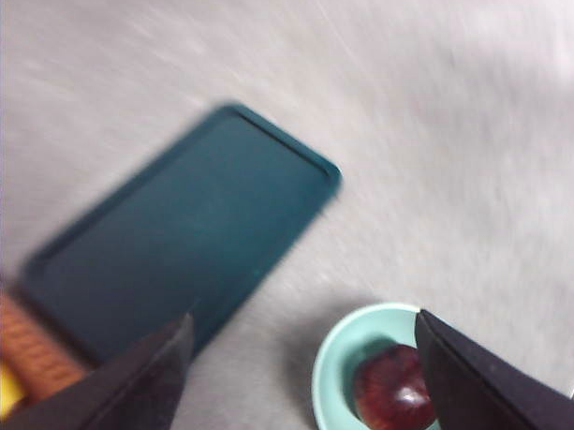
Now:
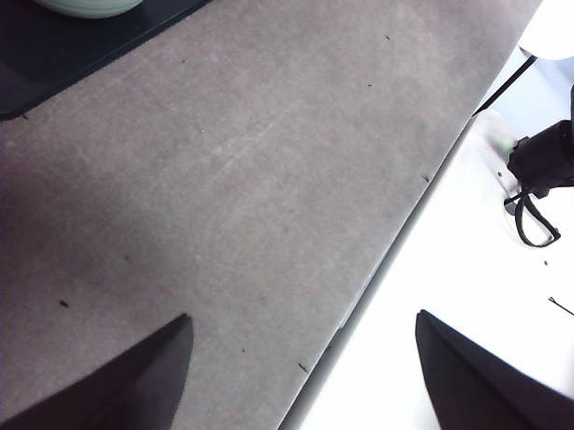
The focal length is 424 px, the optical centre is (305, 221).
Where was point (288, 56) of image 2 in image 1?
[394, 252]
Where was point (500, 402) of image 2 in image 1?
on the gripper
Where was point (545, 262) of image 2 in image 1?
out of view
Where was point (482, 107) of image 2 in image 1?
out of view
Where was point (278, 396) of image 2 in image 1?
out of view
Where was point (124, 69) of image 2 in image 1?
[249, 313]
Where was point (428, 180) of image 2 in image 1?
out of view
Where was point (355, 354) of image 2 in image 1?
out of view
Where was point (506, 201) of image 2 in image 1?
out of view
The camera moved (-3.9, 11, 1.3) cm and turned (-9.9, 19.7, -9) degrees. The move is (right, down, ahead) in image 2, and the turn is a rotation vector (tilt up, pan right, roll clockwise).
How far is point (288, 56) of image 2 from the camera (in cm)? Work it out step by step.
Same point in image 1: (394, 252)
Lens distortion: small
With the camera's turn undone = (394, 252) rotated by (9.9, -19.7, 9) degrees = (247, 180)
Parallax in y = 180 − 56 = 124 px
Pixels from centre = 180 − 221 = -41 px
Depth = (focal length × move down − pixels from centre × move ahead) ÷ parallax = (424 × 11 − (-41) × 1.3) ÷ 124 = (4664 − (-53.3)) ÷ 124 = 4717.3 ÷ 124 = 38.0 cm
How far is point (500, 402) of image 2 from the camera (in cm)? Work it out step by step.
Same point in image 1: it moves with the camera, so can't triangulate
Depth ≈ 7.7 cm
